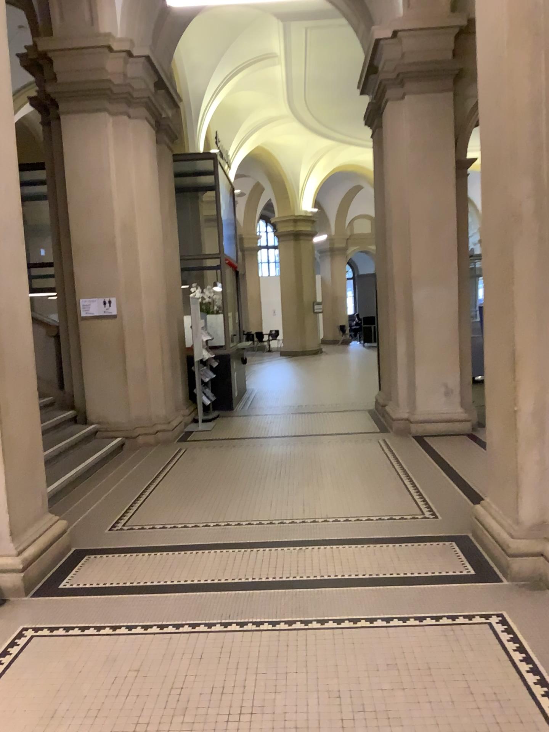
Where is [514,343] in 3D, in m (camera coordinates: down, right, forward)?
(-0.12, 1.33, 3.38)

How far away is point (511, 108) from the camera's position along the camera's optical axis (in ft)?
10.6

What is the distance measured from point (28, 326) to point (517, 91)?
317 centimetres

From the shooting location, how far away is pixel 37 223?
4.11 metres

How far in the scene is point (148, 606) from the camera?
3.27 meters

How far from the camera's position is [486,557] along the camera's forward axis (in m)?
3.63

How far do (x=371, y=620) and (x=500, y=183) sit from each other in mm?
2403

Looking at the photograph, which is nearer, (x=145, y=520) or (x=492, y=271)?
(x=492, y=271)

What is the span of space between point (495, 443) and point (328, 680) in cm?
176

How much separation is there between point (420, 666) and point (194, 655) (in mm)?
1004

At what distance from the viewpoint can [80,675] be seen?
265cm

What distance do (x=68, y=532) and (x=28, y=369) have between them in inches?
48.8

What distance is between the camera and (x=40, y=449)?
3.98 m

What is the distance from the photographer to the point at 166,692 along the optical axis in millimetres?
2506

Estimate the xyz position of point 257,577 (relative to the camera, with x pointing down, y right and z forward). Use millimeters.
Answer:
(1249, -107, 3555)

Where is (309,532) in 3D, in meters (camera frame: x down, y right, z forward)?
(1.16, 0.23, 4.19)

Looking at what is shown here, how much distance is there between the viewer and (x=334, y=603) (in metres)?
3.20

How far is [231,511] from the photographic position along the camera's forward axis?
4629 millimetres

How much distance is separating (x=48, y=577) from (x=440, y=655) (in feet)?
7.59
